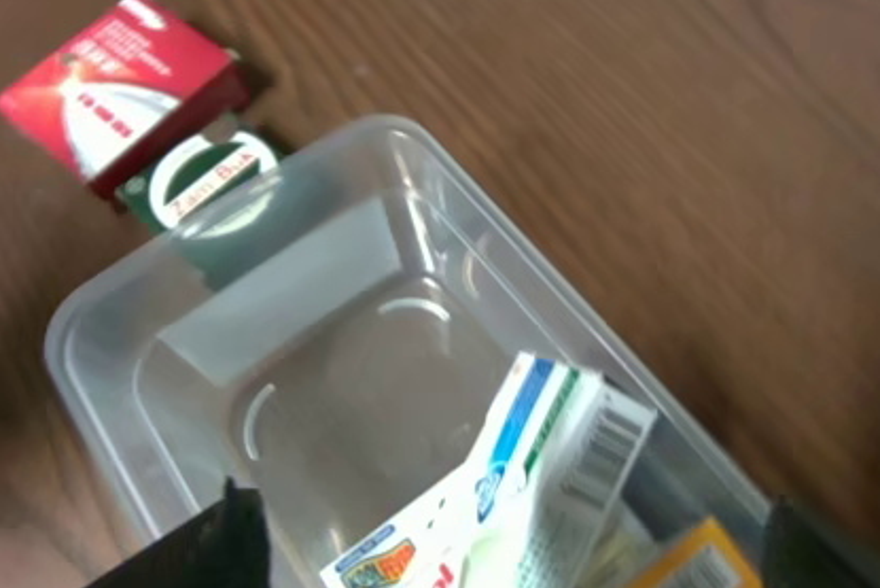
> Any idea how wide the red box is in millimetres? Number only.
86
